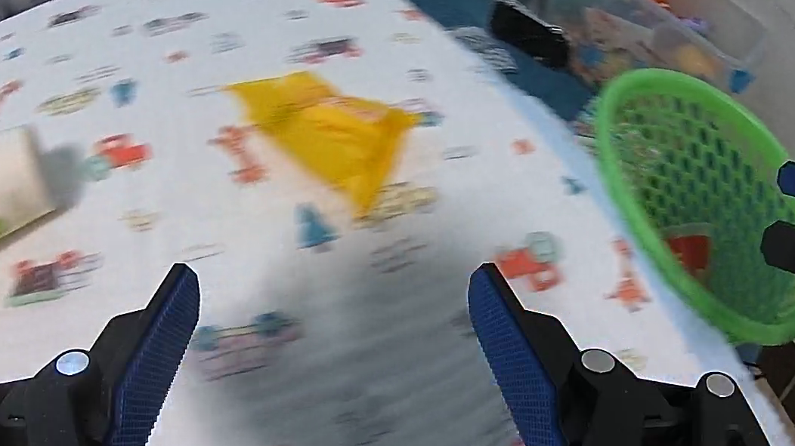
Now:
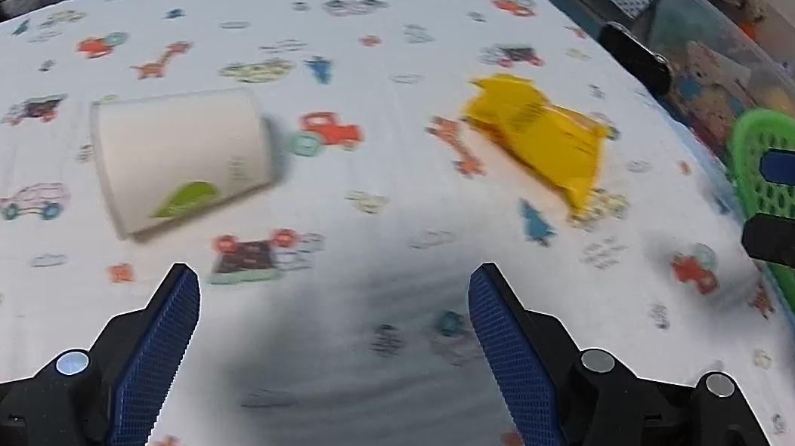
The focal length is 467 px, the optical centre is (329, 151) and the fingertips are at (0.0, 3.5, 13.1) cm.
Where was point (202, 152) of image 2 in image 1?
out of view
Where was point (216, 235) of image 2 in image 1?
[16, 261]
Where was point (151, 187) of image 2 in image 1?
out of view
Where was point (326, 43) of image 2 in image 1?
[136, 64]
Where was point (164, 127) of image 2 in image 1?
out of view
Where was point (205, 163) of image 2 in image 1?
out of view
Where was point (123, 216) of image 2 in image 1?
out of view
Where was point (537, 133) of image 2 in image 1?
[300, 132]
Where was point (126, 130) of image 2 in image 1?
out of view
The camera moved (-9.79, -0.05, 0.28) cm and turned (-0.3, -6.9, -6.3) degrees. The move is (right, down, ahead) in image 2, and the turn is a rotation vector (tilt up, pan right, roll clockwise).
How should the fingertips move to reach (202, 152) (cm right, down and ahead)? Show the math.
In image 1: out of view, so can't triangulate
Depth by eye ≈ 21.3 cm
Right of the camera ≈ -6.0 cm
Down from the camera ≈ 0.0 cm
Offset = (right, down, depth) − fingertips = (-6.0, 0.0, 21.3) − (0.0, 3.5, 13.1) = (-6.0, -3.5, 8.2) cm
Between the fingers? no
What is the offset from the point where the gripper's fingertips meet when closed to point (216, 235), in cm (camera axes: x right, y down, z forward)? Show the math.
In image 1: (16, 261)
Lens distortion: too large to triangulate
Depth by eye ≈ 23.4 cm
Right of the camera ≈ -5.9 cm
Down from the camera ≈ 4.4 cm
Offset = (right, down, depth) − fingertips = (-5.9, 4.4, 23.4) − (0.0, 3.5, 13.1) = (-5.9, 0.9, 10.3) cm
Between the fingers? no
